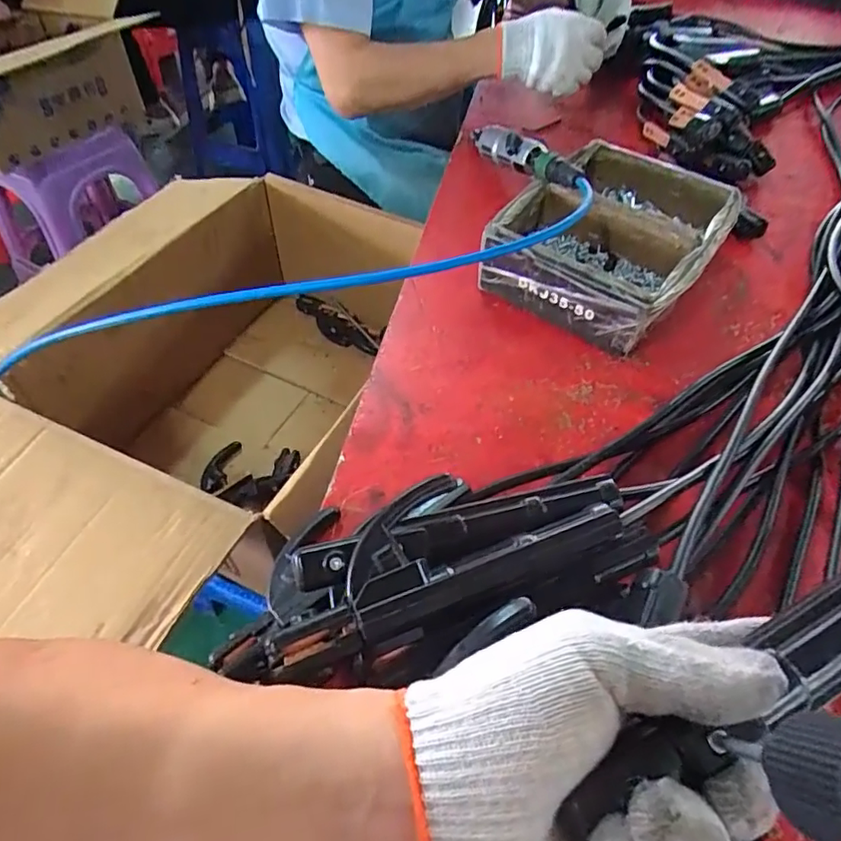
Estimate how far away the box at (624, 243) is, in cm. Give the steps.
Edges: (511, 200), (692, 286)
Actual span parallel to the image plane ≈ 21.1 cm
Span in the image = √((692 - 511)² + (286 - 200)²) = 200 px
Focal length ≈ 580 px
Distance from the camera = focal length × actual span / span in the image = 580 × 21.1 / 200 = 61.2 cm
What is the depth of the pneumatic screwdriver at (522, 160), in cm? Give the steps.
Edges: (471, 133), (584, 177)
Actual span parallel to the image plane ≈ 13.9 cm
Span in the image = √((584 - 471)² + (177 - 133)²) = 121 px
Distance from the camera = focal length × actual span / span in the image = 580 × 13.9 / 121 = 66.6 cm
